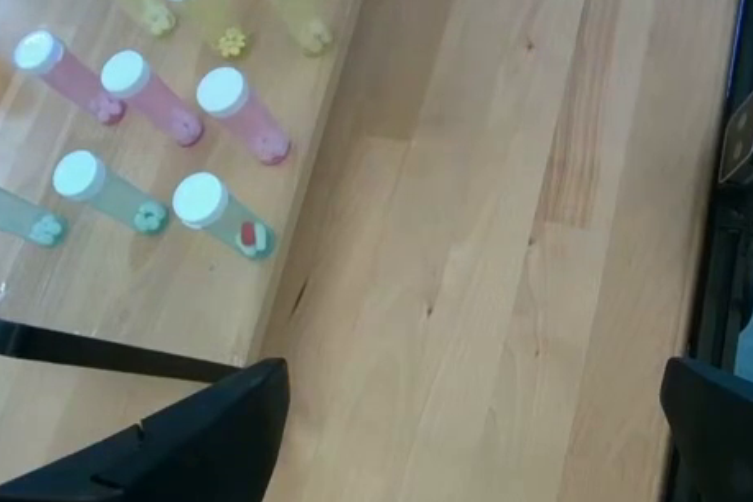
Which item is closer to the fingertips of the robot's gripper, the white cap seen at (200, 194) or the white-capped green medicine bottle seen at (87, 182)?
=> the white cap
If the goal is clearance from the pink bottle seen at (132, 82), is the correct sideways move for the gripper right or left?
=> right
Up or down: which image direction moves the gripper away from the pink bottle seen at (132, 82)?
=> down
